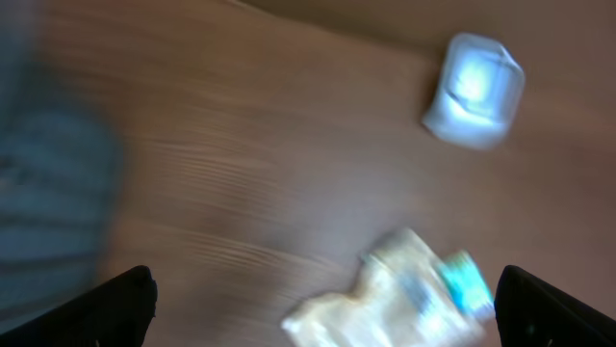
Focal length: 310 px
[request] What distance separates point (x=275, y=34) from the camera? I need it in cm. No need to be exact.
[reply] Roughly 52 centimeters from the viewpoint.
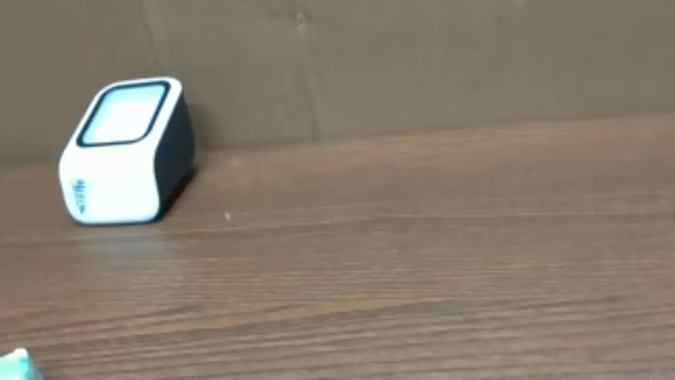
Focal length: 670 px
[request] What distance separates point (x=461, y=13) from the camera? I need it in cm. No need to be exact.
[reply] Roughly 57 centimeters from the viewpoint.
